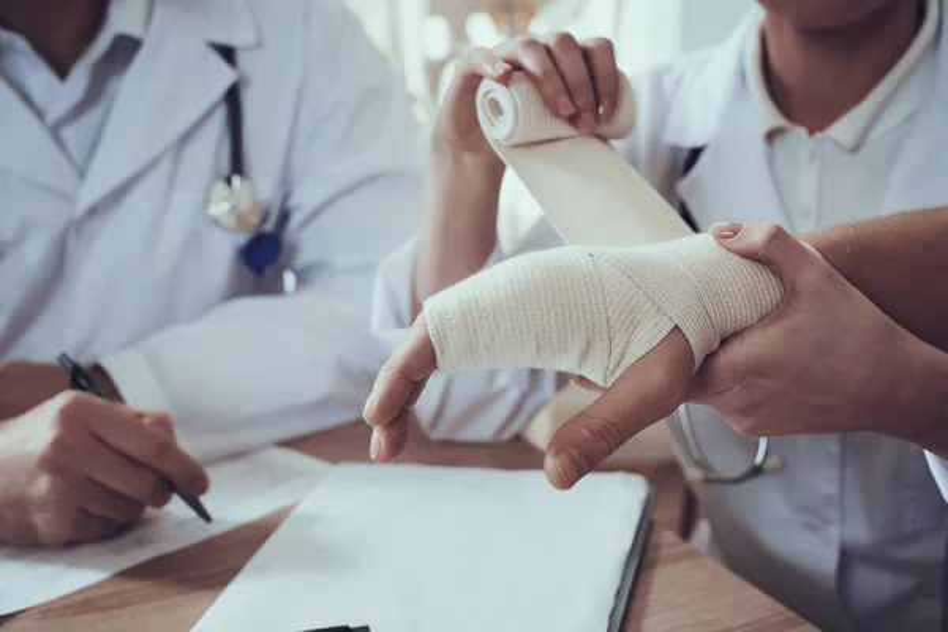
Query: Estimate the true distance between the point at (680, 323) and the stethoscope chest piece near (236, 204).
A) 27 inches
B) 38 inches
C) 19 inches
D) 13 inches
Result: C
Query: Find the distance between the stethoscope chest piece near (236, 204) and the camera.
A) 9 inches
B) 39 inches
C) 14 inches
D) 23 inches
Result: B
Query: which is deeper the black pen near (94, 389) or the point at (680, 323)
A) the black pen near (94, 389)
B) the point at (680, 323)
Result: A
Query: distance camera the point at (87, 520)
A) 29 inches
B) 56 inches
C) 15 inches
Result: A
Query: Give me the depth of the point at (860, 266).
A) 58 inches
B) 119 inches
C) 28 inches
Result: C
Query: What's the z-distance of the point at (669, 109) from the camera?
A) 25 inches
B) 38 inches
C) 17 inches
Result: B
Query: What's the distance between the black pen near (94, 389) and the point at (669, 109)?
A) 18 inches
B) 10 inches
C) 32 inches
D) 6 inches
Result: A
